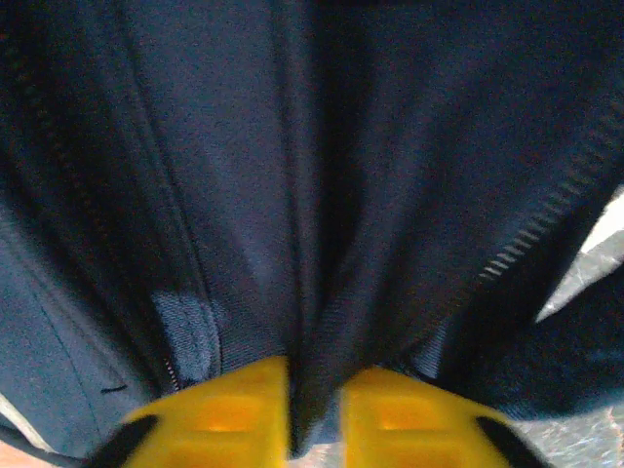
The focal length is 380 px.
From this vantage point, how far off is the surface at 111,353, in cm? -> 12.2 centimeters.
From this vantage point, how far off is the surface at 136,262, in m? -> 0.117 meters.
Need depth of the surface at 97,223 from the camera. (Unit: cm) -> 11.2 centimeters.
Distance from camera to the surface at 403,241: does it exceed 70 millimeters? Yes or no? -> Yes.
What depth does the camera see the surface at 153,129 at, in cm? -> 9.3 centimeters.
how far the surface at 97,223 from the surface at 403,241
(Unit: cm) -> 8.8 centimeters.
